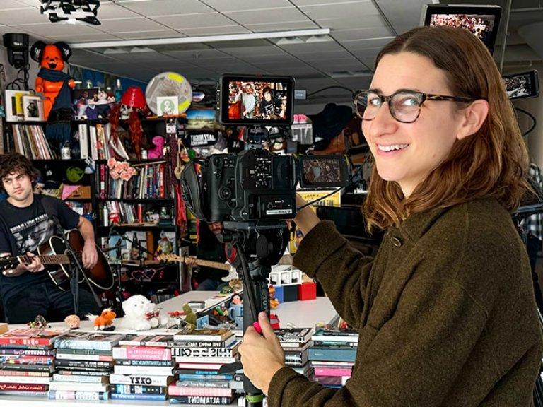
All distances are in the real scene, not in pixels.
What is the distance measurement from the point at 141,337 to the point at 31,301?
7.92ft

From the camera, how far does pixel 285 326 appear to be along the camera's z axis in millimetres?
3068

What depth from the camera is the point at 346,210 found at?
4.73 m

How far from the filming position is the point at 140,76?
10500 millimetres

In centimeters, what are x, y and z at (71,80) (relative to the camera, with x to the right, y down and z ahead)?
(-210, -129, 691)

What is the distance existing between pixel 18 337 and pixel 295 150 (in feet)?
11.3

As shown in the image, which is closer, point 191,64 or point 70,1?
point 70,1

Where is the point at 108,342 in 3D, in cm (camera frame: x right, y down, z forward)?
(-55, 47, 223)

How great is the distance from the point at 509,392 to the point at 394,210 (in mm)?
440

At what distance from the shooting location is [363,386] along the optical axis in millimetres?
945

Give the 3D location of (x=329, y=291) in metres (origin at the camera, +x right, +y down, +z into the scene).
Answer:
(0.13, 0.19, 1.44)

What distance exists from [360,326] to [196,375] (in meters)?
1.12

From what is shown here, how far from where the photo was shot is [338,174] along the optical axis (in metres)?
1.73

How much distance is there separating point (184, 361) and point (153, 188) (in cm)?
475

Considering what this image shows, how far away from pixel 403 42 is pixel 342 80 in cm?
1059

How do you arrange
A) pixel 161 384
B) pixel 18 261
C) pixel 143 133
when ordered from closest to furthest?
pixel 161 384, pixel 18 261, pixel 143 133

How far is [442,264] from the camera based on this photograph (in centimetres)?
93

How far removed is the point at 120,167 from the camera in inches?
266

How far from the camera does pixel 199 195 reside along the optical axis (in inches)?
62.2

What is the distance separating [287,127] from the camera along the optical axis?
5.97ft

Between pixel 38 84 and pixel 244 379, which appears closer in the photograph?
pixel 244 379

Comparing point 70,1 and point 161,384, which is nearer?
point 161,384

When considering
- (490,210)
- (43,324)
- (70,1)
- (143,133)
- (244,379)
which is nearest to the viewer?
(490,210)
